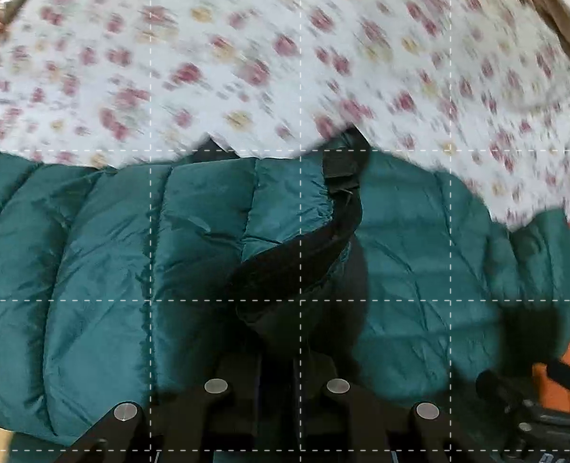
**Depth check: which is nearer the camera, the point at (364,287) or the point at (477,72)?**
In the comparison between the point at (364,287) and the point at (477,72), the closer to the camera is the point at (364,287).

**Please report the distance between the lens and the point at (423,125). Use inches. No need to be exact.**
In this image, the depth of the point at (423,125) is roughly 13 in.

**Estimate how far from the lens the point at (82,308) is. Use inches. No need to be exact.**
Seen from the camera, the point at (82,308) lies at a depth of 4 in.

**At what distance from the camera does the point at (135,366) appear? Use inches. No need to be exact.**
The point at (135,366) sits 4 in from the camera.

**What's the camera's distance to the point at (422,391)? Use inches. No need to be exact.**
From the lens, the point at (422,391) is about 7 in away.

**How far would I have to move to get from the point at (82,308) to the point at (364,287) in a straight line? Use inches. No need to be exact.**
A straight line from the point at (82,308) to the point at (364,287) would be 8 in long.

